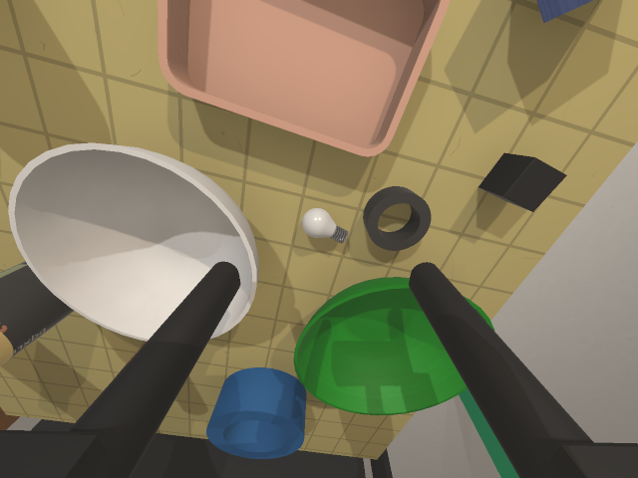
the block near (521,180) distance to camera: 14.7 cm
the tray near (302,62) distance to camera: 13.9 cm
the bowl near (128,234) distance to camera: 18.4 cm
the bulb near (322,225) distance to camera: 16.8 cm
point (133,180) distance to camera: 16.1 cm
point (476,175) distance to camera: 17.3 cm
